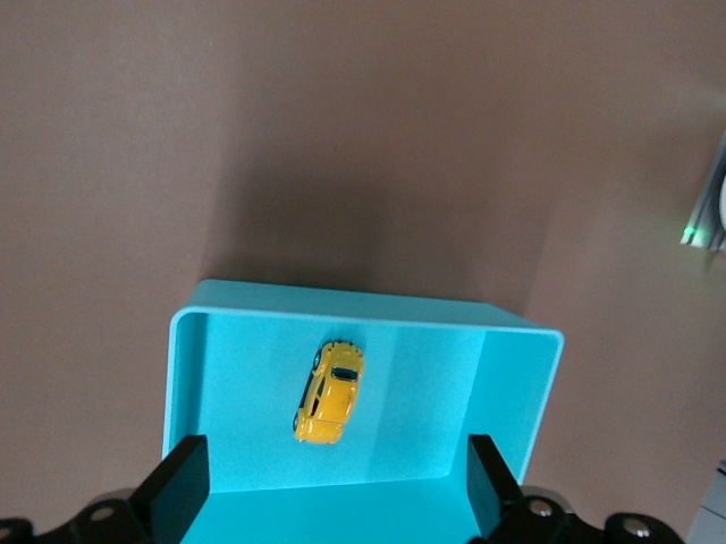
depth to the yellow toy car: 405 millimeters
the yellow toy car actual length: 102 millimeters
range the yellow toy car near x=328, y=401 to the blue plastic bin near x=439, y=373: 137 millimeters
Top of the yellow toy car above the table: 40 millimeters
